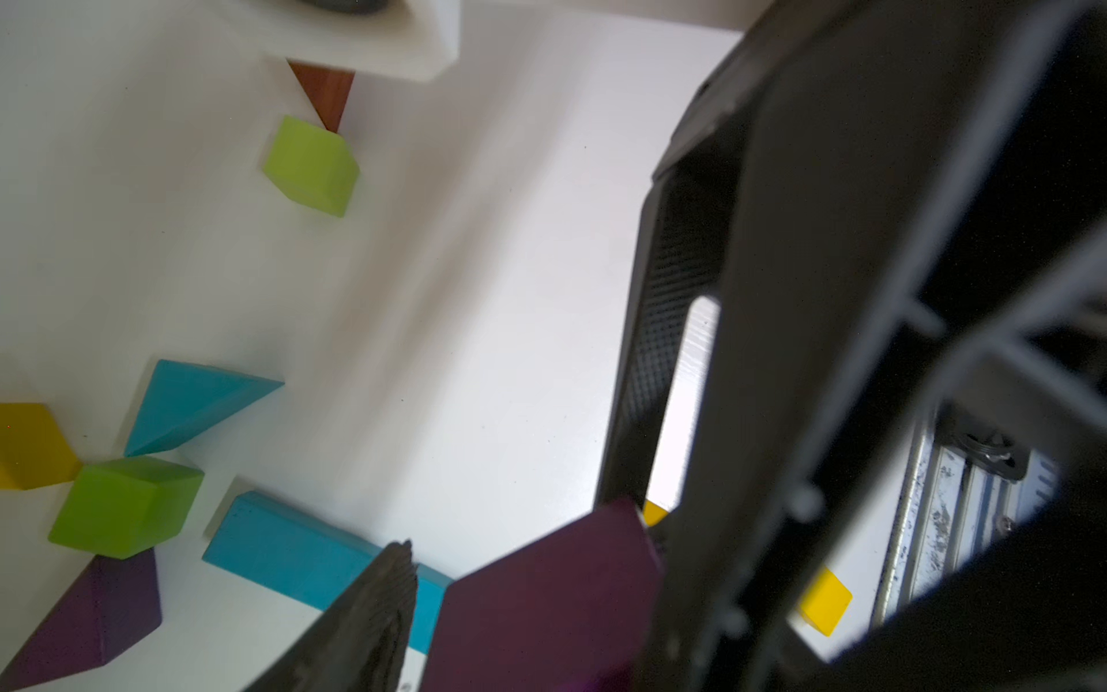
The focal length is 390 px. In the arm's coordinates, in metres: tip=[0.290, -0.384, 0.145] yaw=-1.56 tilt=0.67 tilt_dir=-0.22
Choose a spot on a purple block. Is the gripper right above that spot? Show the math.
Purple block: at (105, 613)
Going straight down, the gripper lands at: (512, 481)
Gap right in the picture ≈ -0.169 m
Gap up in the picture ≈ -0.041 m
Picture right, in the arm's axes = (cos(yaw), sin(yaw)) = (cos(-1.56), sin(-1.56)) = (0.011, -1.000)
Picture up, in the arm's axes = (-sin(yaw), cos(yaw)) = (1.000, 0.011)
Move = gap right × picture right + gap up × picture up = -0.169 × (0.011, -1.000) + (-0.041) × (1.000, 0.011) = (-0.043, 0.169) m
Target = tip + move = (0.290, -0.384) + (-0.043, 0.169) = (0.247, -0.215) m
Distance to move = √((-0.043)² + 0.169²) = 0.174 m
Lined up (within 0.02 m)? 0.174 ≥ 0.02, so no
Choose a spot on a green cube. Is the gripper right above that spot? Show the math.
Green cube: at (124, 510)
Going straight down, the gripper lands at: (512, 481)
Gap right in the picture ≈ -0.165 m
Gap up in the picture ≈ -0.002 m
Picture right, in the arm's axes = (cos(yaw), sin(yaw)) = (cos(-1.56), sin(-1.56)) = (0.011, -1.000)
Picture up, in the arm's axes = (-sin(yaw), cos(yaw)) = (1.000, 0.011)
Move = gap right × picture right + gap up × picture up = -0.165 × (0.011, -1.000) + (-0.002) × (1.000, 0.011) = (-0.004, 0.165) m
Target = tip + move = (0.290, -0.384) + (-0.004, 0.165) = (0.286, -0.219) m
Distance to move = √((-0.004)² + 0.165²) = 0.165 m
Lined up (within 0.02 m)? 0.165 ≥ 0.02, so no
